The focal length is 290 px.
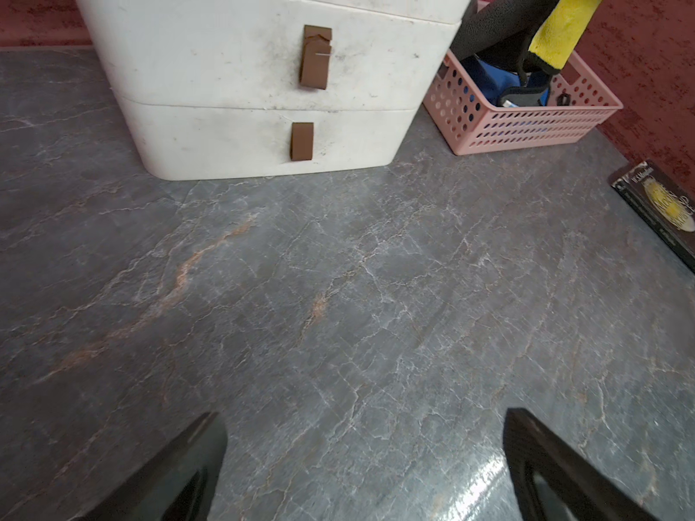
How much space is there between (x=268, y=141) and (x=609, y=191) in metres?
0.586

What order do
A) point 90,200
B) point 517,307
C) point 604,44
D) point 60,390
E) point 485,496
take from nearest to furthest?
point 60,390 < point 485,496 < point 90,200 < point 517,307 < point 604,44

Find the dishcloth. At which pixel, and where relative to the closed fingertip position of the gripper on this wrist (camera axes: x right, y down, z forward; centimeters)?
[559,31], offset (23.9, -29.7, 22.3)

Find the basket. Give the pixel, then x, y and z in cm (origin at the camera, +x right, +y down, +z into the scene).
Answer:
(514, 131), at (24.5, -17.6, 40.9)

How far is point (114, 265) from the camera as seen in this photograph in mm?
237

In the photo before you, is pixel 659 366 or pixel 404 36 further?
pixel 659 366

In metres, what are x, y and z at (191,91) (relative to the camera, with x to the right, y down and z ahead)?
(-0.112, -0.114, 0.217)

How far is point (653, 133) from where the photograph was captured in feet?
1.843

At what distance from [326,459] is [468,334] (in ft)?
0.556

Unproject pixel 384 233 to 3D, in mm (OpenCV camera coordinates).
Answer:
(42, -28, 319)

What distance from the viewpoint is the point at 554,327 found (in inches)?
12.68

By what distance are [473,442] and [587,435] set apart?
13.3 centimetres

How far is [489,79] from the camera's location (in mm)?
395

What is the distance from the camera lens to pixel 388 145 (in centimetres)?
33.7

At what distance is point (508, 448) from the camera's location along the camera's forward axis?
0.091 m

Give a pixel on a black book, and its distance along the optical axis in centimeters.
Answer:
[672,220], 46.9 centimeters

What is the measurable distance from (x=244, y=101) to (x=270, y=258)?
12.2 cm

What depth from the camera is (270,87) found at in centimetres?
23.1

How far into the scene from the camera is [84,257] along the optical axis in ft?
0.768

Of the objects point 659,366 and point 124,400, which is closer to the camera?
point 124,400
